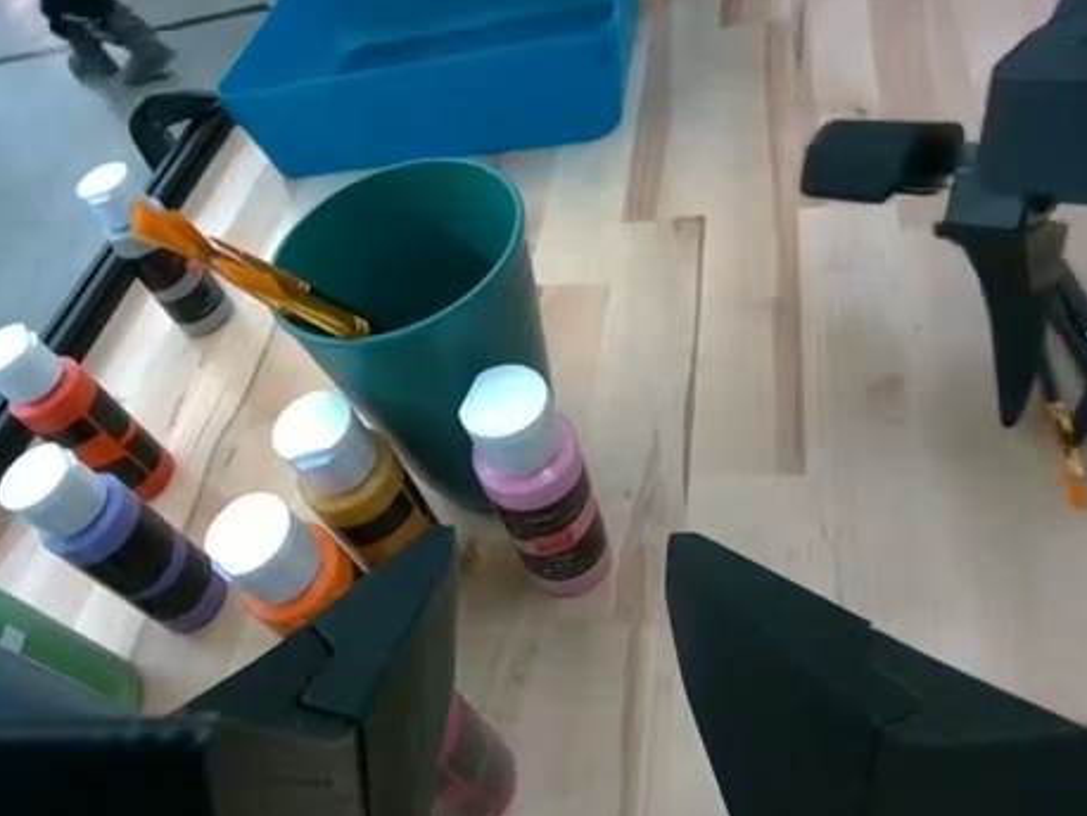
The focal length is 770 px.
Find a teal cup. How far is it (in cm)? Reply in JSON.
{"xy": [409, 250], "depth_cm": 28.5}
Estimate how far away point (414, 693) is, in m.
0.076
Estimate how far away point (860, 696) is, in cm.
6.2
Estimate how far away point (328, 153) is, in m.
0.495
